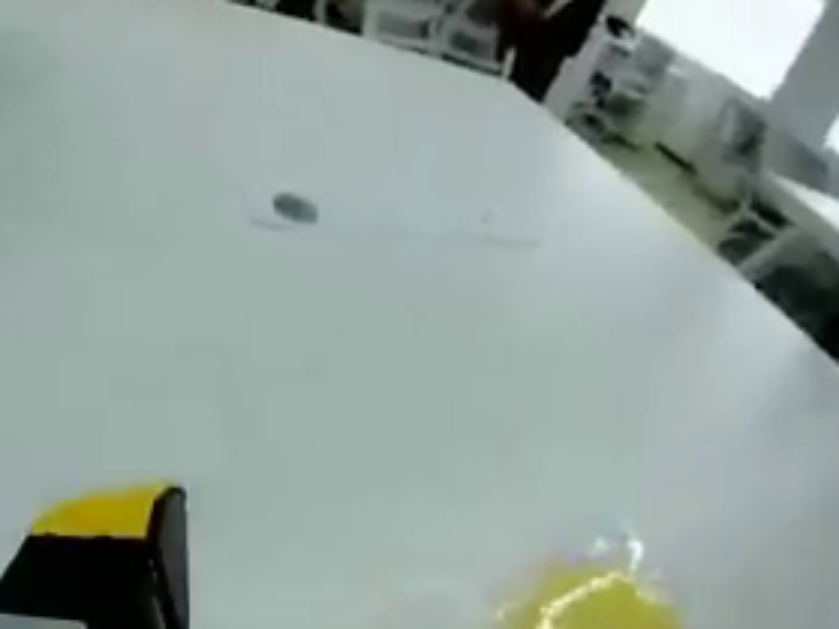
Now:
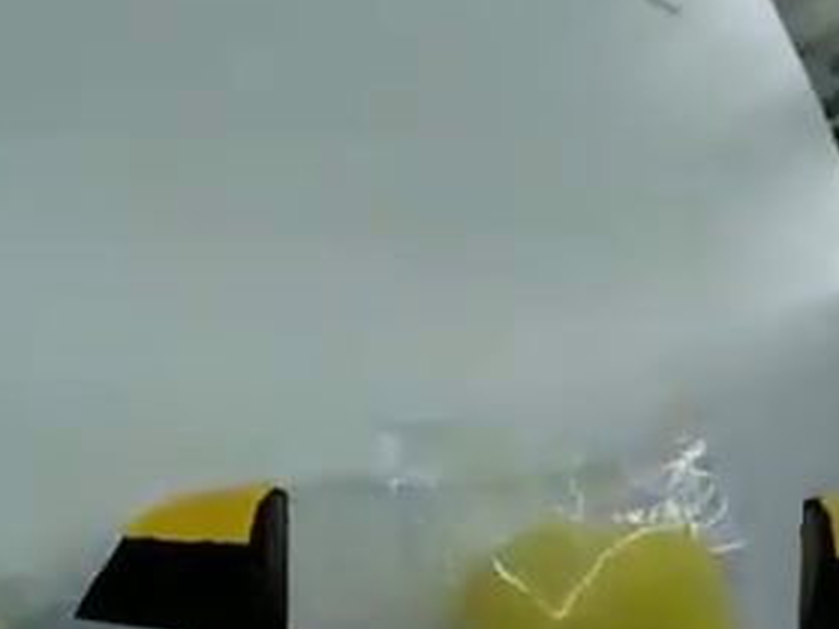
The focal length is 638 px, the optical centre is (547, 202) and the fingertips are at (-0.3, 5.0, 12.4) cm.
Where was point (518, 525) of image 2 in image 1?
[511, 601]
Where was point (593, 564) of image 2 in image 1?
[563, 597]
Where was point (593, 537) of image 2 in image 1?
[561, 584]
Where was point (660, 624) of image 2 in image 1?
[620, 623]
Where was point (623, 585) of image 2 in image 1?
[590, 605]
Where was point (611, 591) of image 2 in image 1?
[581, 610]
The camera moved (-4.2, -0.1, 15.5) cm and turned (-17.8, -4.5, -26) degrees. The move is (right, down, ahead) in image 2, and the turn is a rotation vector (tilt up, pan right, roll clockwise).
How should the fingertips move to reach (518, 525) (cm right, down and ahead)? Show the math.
In image 1: (511, 601)
Lens distortion: too large to triangulate
Depth ≈ 17.3 cm
Right of the camera ≈ -0.9 cm
Down from the camera ≈ 9.6 cm
From the fingertips = (right, down, depth) - fingertips = (-0.9, 9.6, 17.3) - (-0.3, 5.0, 12.4) = (-0.6, 4.6, 4.9) cm
Between the fingers? no
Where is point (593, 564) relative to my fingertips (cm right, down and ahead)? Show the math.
In image 1: (563, 597)
Lens distortion: too large to triangulate
Depth ≈ 13.7 cm
Right of the camera ≈ 1.1 cm
Down from the camera ≈ 8.8 cm
From the fingertips = (right, down, depth) - fingertips = (1.1, 8.8, 13.7) - (-0.3, 5.0, 12.4) = (1.4, 3.8, 1.3) cm
Between the fingers? no
